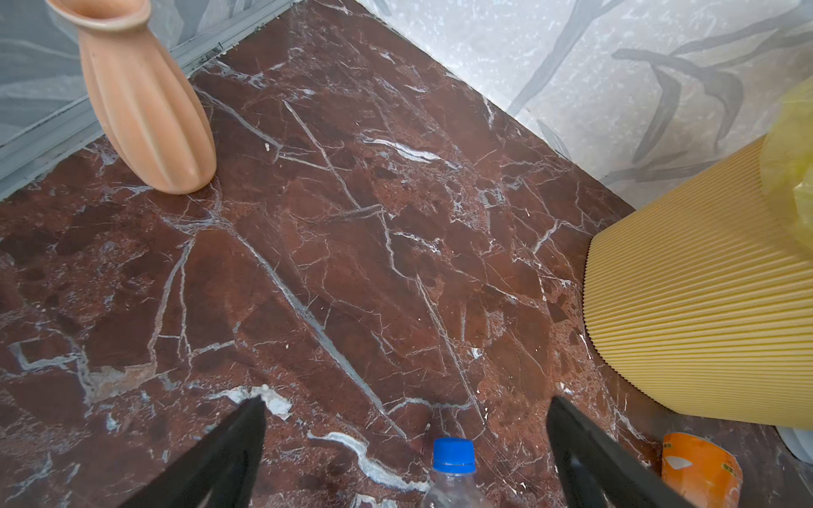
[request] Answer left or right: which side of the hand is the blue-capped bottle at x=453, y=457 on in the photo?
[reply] right
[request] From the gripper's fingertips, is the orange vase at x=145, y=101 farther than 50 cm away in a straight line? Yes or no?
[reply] no
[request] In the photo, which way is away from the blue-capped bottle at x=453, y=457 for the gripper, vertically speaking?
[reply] up
